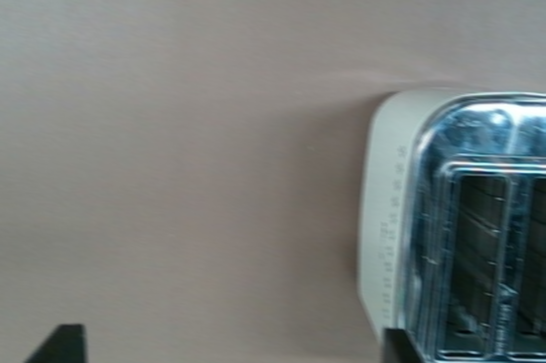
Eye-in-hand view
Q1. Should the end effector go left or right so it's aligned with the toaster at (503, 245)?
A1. right

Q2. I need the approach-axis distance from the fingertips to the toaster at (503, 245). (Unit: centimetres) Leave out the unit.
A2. 19.2

